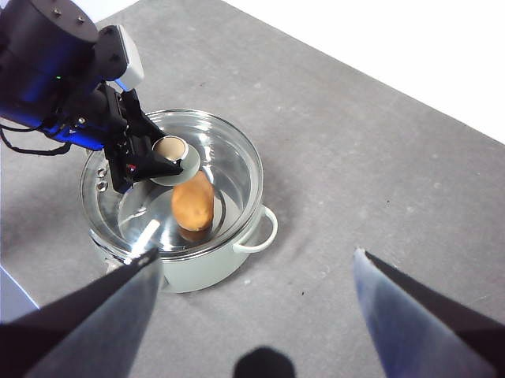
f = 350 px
As viewed by the camera, the gripper fingers sit, relative to the potato at (194, 203), on the right.
The move from the potato at (194, 203) to the pot at (204, 264) in camera left/right, up/down and forward/back is 0.021m right, 0.074m down and 0.045m back.
